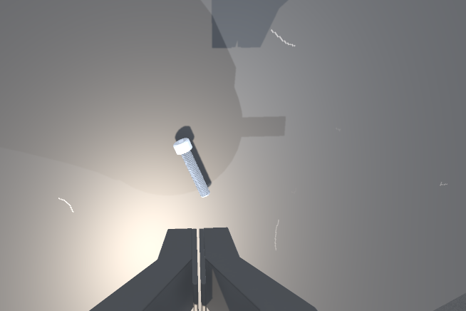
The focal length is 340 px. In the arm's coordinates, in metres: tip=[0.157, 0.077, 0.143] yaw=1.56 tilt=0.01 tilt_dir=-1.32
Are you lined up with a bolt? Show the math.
Bolt: pixel (192, 165)
Going straight down, the gripper lands at: (196, 167)
Gap right in the picture ≈ -0.002 m
Gap up in the picture ≈ 0.003 m
Picture right, in the arm's axes = (cos(yaw), sin(yaw)) = (cos(1.56), sin(1.56)) = (0.011, 1.000)
Picture up, in the arm's axes = (-sin(yaw), cos(yaw)) = (-1.000, 0.011)
Move = gap right × picture right + gap up × picture up = -0.002 × (0.011, 1.000) + 0.003 × (-1.000, 0.011) = (-0.003, -0.002) m
New position = tip + move = (0.157, 0.077) + (-0.003, -0.002) = (0.154, 0.075) m
Length of the move = √((-0.003)² + (-0.002)²) = 0.004 m
Lined up (within 0.02 m)? 0.004 < 0.02, so yes
